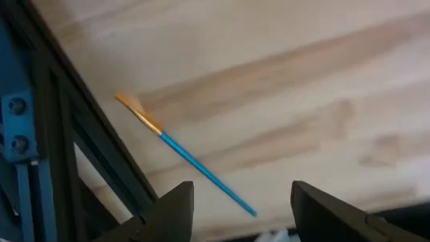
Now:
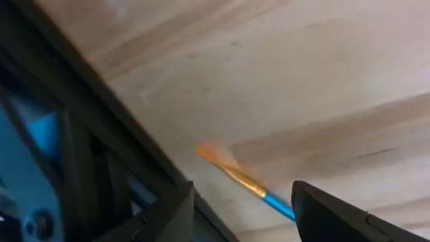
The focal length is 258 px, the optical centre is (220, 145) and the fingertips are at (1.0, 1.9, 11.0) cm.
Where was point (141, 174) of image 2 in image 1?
[81, 109]
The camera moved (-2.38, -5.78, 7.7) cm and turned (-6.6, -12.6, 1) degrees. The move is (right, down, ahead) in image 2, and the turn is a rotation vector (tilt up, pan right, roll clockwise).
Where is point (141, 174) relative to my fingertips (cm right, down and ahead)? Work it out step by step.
Match in image 1: (81, 109)
Lens distortion: small
Corrected for the turn = (81, 109) rotated by (6.6, 12.6, -1) degrees = (145, 84)
Shift in y = 84 - 174 = -90 px
Pixels from centre = 84 - 145 = -61 px
Depth = (focal length * move down - pixels from centre * move ahead) / shift = (258 * (-5.78) - (-61) * 7.7) / (-90) = (-1491.24 - (-469.7)) / (-90) = -1021.54 / (-90) = 11.4 cm
Right of the camera = (x - centre x) * depth / focal length = (141 - 220) * 11.4 / 258 = -3.5 cm
Down from the camera = (y - centre y) * depth / focal length = (174 - 145) * 11.4 / 258 = 1.3 cm
From the fingertips = (right, down, depth) - fingertips = (-3.5, 1.3, 11.4) - (1.0, 1.9, 11.0) = (-4.5, -0.6, 0.4) cm
Between the fingers? maybe
